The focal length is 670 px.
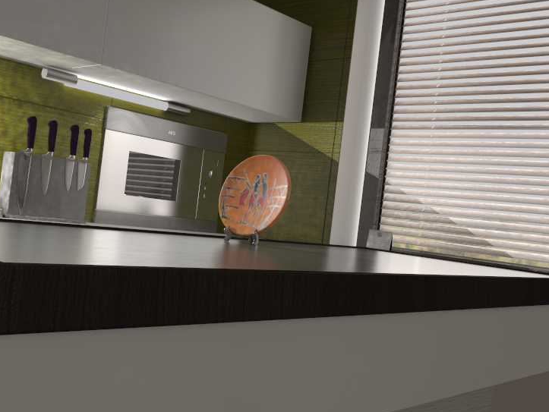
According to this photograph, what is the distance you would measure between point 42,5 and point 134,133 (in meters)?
0.76

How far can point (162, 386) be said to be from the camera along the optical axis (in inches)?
24.8

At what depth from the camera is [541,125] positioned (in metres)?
2.54

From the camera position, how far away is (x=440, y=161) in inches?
110

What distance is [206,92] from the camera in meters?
2.61

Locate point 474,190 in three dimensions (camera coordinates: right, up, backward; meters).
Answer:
(0.80, 0.06, -2.68)

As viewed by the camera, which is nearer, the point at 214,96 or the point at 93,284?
the point at 93,284

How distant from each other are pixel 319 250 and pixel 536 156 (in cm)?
139

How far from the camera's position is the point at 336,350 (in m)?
0.84

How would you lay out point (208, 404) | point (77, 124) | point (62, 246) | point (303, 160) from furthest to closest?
point (303, 160) > point (77, 124) > point (62, 246) > point (208, 404)

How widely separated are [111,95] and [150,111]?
22 cm

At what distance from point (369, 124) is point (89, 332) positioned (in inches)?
102

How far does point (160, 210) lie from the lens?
289 centimetres

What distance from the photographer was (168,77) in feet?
8.10

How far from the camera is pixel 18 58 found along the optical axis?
2.33 m

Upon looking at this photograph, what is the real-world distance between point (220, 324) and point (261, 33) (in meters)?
2.29

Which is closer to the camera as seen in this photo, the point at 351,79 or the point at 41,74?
the point at 41,74

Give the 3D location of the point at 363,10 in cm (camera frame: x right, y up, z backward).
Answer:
(39, 85, -295)

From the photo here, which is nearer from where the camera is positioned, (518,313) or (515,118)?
(518,313)

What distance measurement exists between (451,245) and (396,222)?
0.28m

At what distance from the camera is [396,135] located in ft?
9.69

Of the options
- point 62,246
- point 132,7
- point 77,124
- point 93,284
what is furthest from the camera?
point 77,124

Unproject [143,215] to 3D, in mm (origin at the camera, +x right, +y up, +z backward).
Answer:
(-551, -42, -2823)
